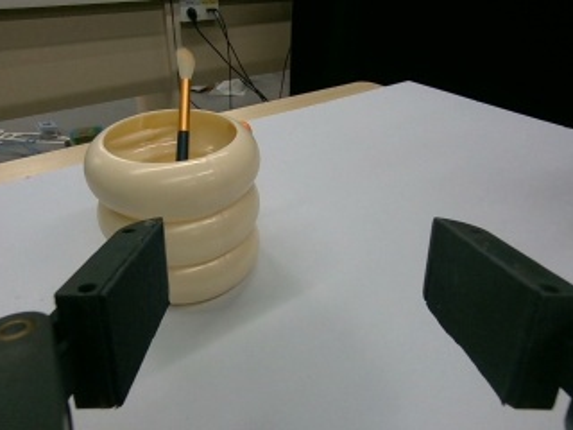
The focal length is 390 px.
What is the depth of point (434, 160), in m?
0.427
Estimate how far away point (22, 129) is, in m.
2.095
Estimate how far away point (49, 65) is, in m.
1.387
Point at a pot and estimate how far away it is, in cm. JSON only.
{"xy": [174, 203], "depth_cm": 20.1}
